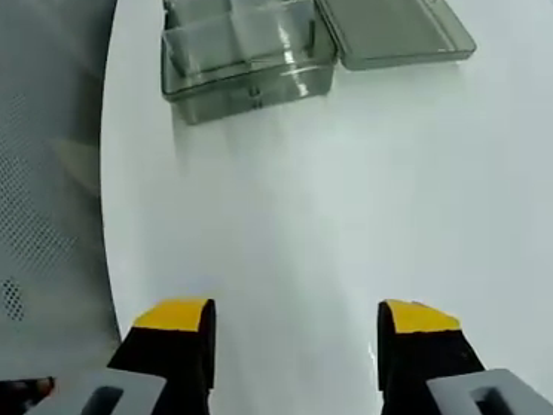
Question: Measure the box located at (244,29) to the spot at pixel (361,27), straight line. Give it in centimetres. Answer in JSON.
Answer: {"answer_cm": 8.8}

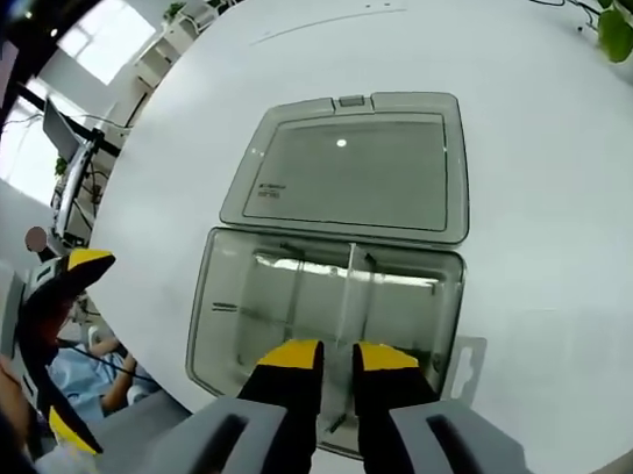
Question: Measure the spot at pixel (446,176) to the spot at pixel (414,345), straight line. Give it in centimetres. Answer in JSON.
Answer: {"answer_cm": 10.5}

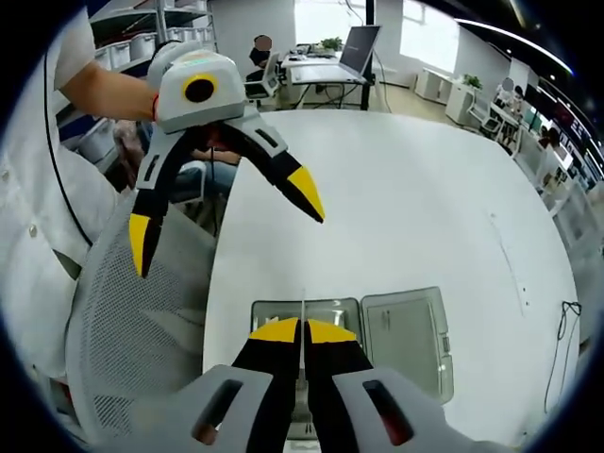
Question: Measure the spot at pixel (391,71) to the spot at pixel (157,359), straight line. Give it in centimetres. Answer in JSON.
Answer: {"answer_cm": 247.3}

